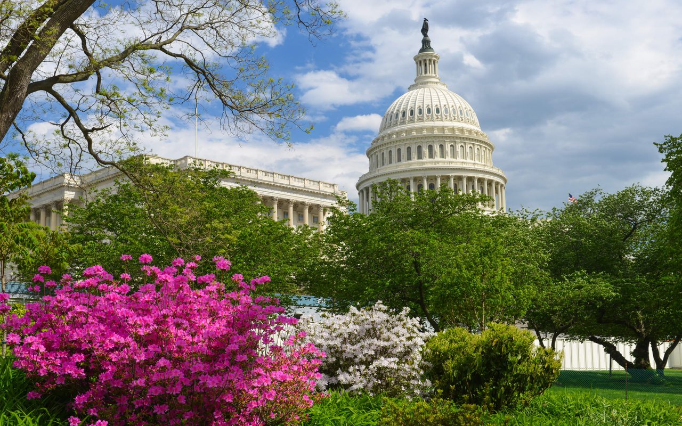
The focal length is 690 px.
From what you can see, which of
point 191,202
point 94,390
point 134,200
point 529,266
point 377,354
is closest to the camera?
point 94,390

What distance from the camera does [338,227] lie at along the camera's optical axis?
3588cm

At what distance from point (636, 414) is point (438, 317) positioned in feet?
64.8

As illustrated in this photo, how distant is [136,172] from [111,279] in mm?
6983

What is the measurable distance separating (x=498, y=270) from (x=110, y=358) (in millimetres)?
16042

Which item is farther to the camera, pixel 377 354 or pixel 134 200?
pixel 134 200

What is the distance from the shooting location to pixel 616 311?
4203 cm

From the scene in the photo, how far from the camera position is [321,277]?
3741cm

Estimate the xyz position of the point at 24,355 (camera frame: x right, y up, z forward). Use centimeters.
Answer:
(-419, -189, 908)

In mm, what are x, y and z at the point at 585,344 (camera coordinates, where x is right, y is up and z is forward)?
(20415, -11020, 57250)

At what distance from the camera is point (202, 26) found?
16.1 metres

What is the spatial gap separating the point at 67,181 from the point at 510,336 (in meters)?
13.2

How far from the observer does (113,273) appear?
37438 millimetres

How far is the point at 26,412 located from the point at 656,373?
121 ft

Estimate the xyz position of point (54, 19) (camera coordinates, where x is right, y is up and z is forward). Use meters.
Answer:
(-5.59, 3.78, 13.37)

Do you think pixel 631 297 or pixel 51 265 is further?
pixel 631 297

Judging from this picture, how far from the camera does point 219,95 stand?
16750mm

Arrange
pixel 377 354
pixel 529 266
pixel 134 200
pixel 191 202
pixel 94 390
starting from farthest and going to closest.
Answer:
pixel 134 200 → pixel 529 266 → pixel 191 202 → pixel 377 354 → pixel 94 390

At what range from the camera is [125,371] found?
8.77 meters

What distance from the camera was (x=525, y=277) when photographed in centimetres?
3356

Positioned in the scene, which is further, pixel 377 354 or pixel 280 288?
pixel 280 288

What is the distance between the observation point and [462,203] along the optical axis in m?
36.5

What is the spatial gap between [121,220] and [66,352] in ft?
113
